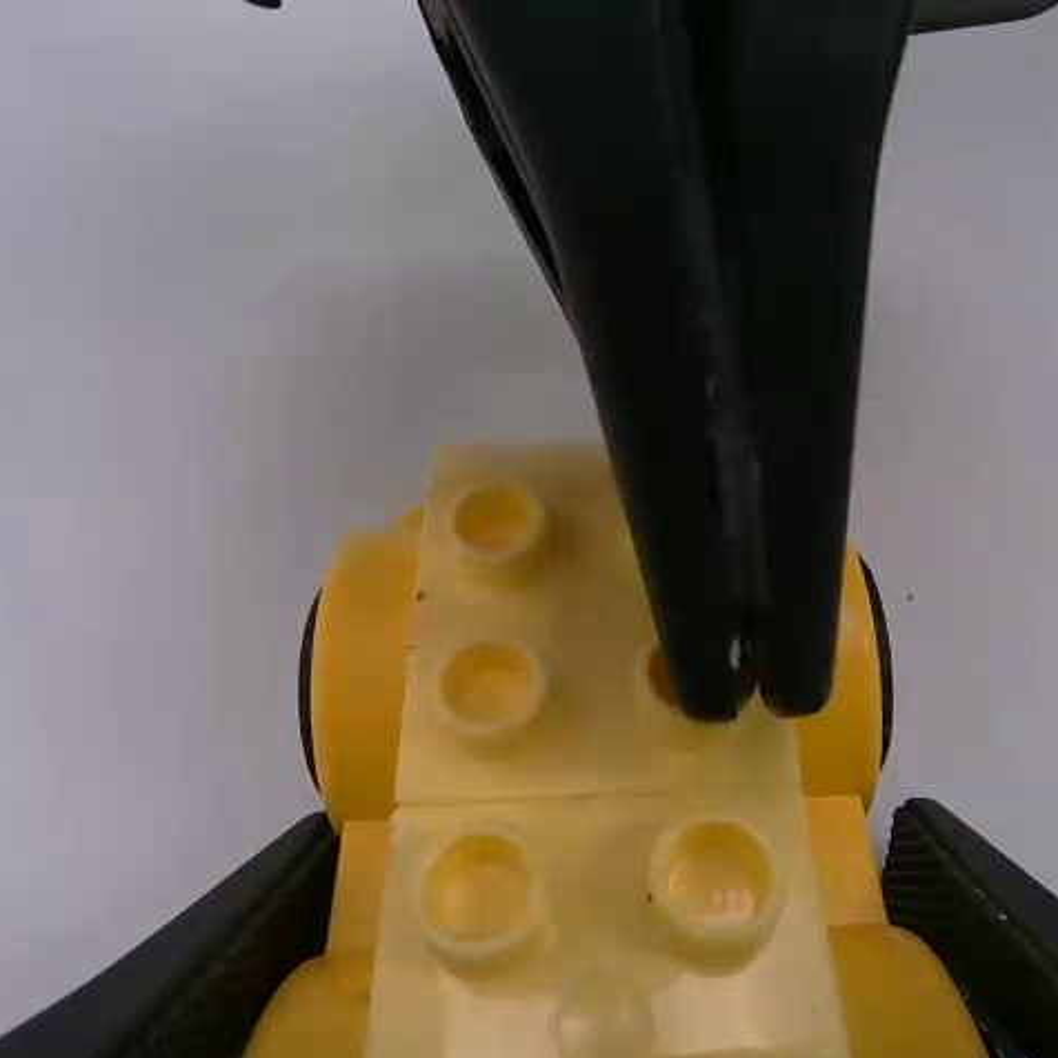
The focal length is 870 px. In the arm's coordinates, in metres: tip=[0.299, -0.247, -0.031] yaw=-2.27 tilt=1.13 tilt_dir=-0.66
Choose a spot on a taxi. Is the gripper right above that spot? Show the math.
Taxi: pixel (447, 767)
Spot straight below the gripper: (621, 856)
Gap right in the image ≈ -0.011 m
Gap up in the image ≈ -0.003 m
Image right, in the arm's axes = (cos(yaw), sin(yaw)) = (cos(-2.27), sin(-2.27)) = (-0.644, -0.765)
Image up, in the arm's axes = (-sin(yaw), cos(yaw)) = (0.765, -0.644)
Move = gap right * image right + gap up * image up = -0.011 * (-0.644, -0.765) + (-0.003) * (0.765, -0.644) = (0.005, 0.010) m
New position = tip + move = (0.299, -0.247) + (0.005, 0.010) = (0.304, -0.237) m
Distance to move = sqrt(0.005^2 + 0.010^2) = 0.011 m
Lined up (within 0.02 m)? 0.011 < 0.02, so yes
